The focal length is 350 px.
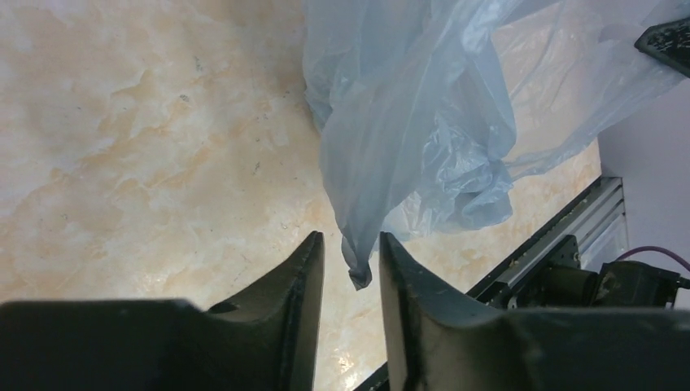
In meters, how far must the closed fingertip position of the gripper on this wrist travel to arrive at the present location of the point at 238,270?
0.150

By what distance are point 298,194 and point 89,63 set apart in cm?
16.1

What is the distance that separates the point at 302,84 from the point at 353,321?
0.219 m

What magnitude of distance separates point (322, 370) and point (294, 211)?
147mm

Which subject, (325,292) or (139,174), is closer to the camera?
(139,174)

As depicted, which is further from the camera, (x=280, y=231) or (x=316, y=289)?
(x=280, y=231)

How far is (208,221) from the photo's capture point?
25.3 centimetres

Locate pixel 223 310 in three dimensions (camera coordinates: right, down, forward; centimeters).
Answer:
(-2.5, 2.3, 7.0)

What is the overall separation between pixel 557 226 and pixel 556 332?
596mm

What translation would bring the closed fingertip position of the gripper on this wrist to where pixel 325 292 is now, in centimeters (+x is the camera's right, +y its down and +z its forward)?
(-2.3, 6.7, 16.3)

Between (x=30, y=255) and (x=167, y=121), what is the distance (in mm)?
109

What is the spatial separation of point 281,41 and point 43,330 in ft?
0.918

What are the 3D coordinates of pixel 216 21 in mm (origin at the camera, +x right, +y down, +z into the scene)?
(-96, -124, 249)

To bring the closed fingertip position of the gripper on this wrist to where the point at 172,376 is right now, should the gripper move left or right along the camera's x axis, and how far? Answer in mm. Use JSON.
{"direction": "left", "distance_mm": 16}

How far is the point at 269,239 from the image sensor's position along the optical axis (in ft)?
0.918

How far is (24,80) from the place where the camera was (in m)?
0.193

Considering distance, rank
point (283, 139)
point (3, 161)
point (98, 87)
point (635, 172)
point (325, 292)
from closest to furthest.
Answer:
point (3, 161) → point (98, 87) → point (283, 139) → point (325, 292) → point (635, 172)

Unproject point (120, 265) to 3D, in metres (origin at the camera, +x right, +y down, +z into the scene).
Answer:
(-0.148, 0.045, 0.224)

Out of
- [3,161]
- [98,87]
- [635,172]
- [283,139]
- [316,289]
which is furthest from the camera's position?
[635,172]

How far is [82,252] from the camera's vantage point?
21.2cm

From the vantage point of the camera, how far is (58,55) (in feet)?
0.659

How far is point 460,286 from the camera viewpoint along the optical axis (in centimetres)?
41.7

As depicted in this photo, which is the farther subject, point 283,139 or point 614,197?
point 614,197

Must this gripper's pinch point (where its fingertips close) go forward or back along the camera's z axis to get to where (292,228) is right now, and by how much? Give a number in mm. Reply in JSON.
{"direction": "forward", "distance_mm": 141}

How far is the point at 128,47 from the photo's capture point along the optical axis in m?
0.220

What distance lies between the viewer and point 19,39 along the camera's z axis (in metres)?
0.192

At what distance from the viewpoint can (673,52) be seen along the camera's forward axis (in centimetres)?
20.8
